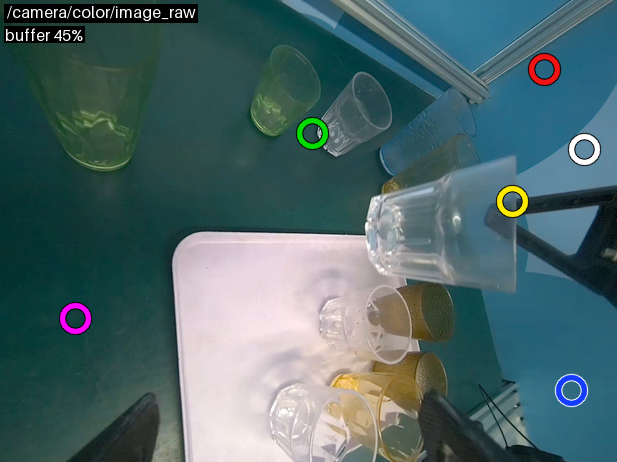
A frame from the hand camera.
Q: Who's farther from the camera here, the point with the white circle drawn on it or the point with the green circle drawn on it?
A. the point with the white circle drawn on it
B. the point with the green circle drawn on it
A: A
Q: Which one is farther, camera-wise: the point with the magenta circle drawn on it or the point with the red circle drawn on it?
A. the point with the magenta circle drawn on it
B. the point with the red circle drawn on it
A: B
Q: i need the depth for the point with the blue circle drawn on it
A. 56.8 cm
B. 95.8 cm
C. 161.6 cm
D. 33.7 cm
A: A
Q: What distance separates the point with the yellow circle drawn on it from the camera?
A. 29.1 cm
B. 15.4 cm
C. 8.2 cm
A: B
